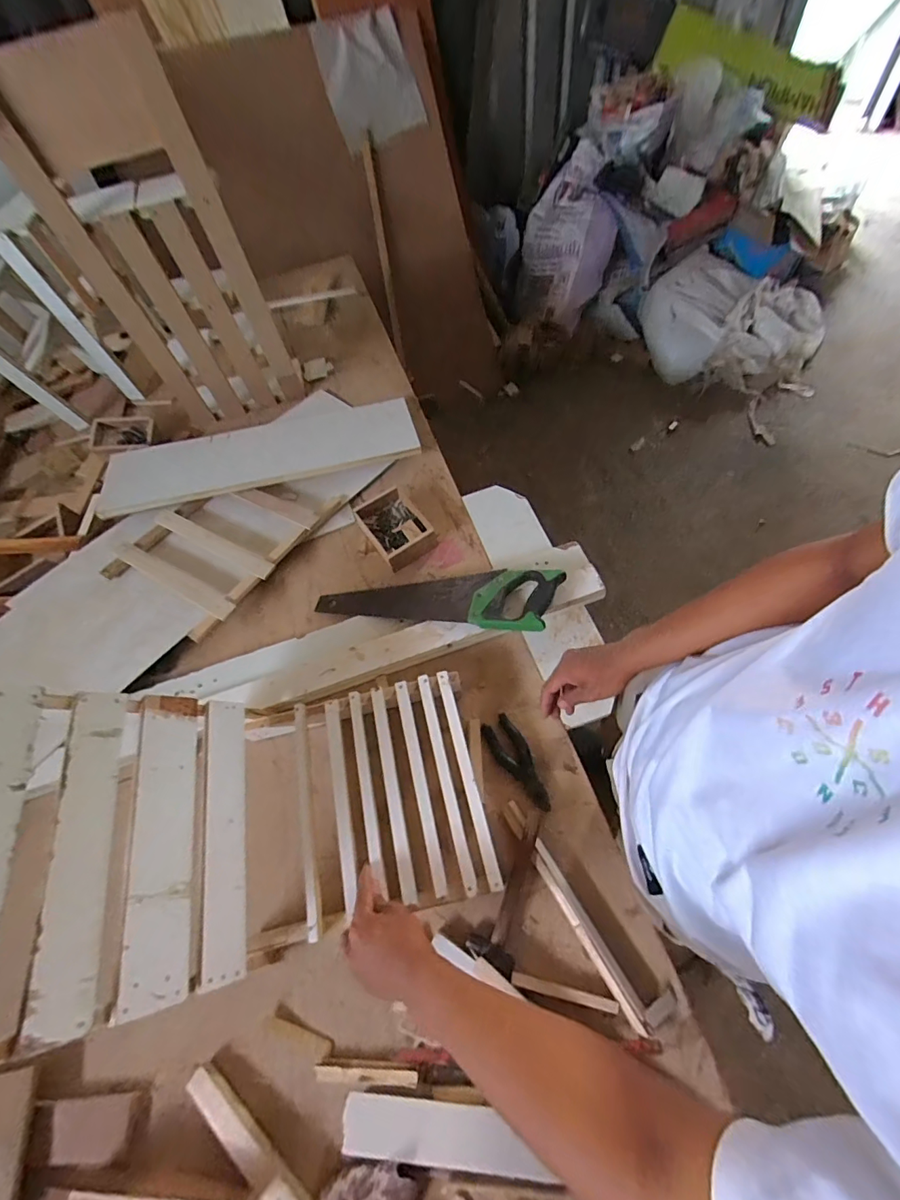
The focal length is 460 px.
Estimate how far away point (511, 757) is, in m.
0.68
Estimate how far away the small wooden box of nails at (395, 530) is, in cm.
89.9
